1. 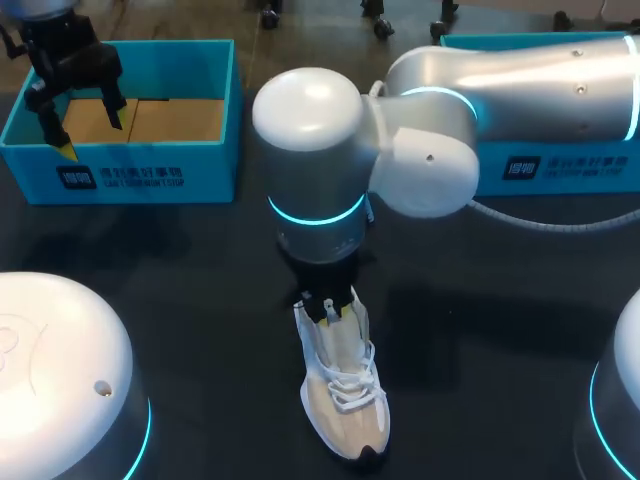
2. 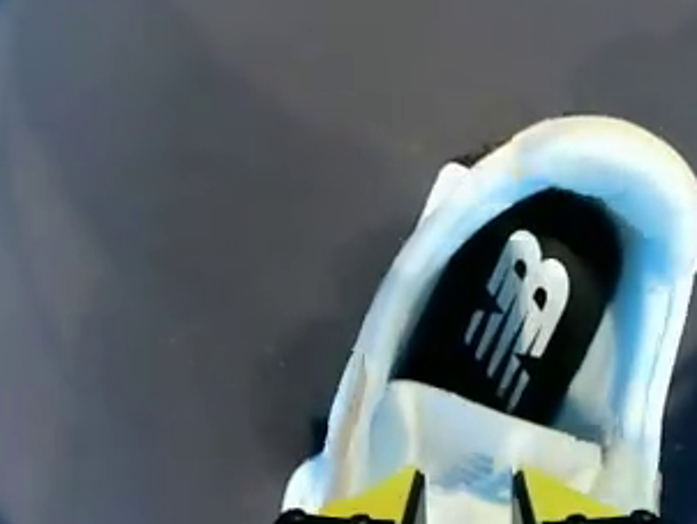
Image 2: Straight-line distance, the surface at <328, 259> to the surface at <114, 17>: 210mm.
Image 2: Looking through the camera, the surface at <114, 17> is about 250mm away.
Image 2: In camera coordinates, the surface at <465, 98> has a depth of 209mm.
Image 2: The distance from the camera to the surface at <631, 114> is 195mm.
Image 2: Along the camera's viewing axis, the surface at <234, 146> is 227mm out.
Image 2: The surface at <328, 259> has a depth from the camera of 216mm.
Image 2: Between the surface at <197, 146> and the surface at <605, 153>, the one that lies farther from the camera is the surface at <197, 146>.
